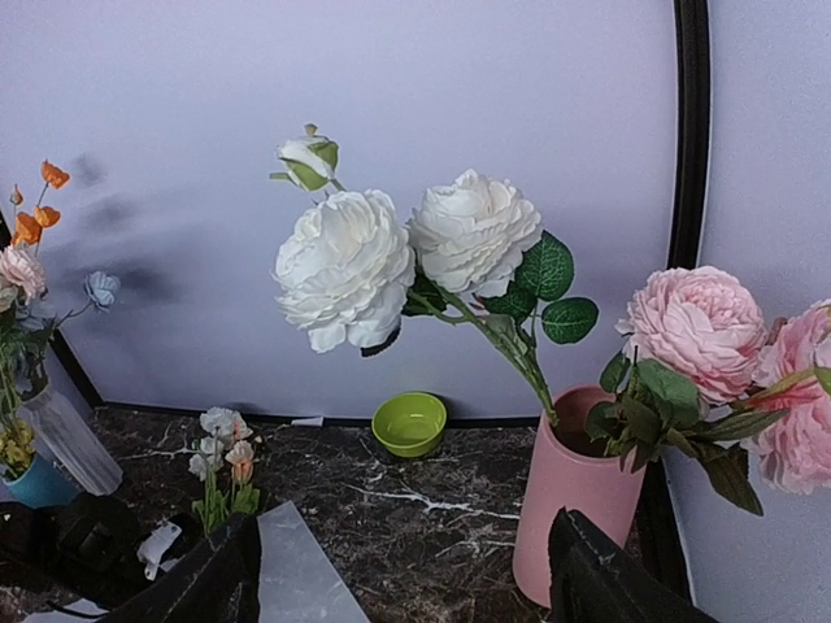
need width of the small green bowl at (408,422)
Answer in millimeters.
108
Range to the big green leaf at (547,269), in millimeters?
247
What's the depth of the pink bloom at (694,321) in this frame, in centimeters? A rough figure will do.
15
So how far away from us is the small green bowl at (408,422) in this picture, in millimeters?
687
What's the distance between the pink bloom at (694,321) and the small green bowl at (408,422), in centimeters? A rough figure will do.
57
